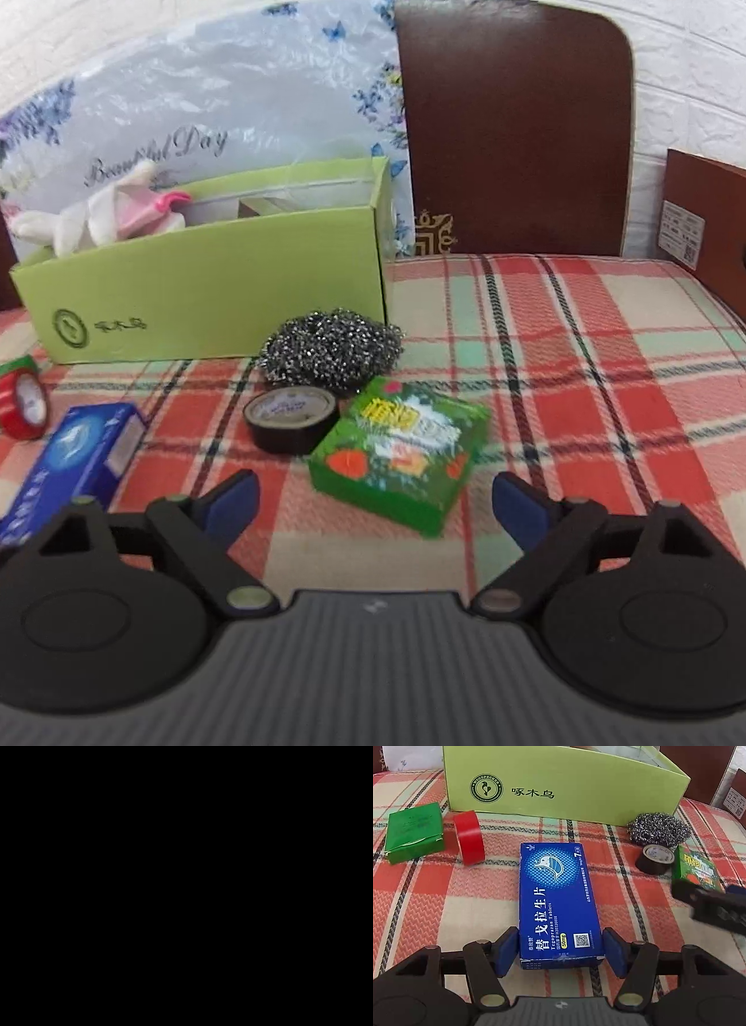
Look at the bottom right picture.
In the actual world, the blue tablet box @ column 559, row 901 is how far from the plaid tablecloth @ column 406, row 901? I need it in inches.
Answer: 5 in
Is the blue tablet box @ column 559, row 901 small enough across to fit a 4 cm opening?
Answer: no
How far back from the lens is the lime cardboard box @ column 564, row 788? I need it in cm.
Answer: 24 cm
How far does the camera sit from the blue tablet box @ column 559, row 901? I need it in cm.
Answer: 16 cm
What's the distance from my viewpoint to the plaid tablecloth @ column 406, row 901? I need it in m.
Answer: 0.16 m
